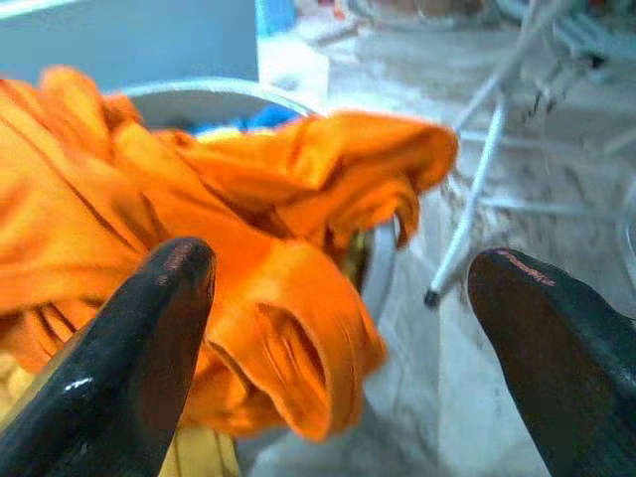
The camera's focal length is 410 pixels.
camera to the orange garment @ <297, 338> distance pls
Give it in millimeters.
161 mm

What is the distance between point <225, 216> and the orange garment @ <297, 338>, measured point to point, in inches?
3.8 in

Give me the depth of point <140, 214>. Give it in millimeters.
192 mm

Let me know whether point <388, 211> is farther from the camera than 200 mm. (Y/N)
Y

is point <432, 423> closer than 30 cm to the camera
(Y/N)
N

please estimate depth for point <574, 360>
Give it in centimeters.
6.6 cm

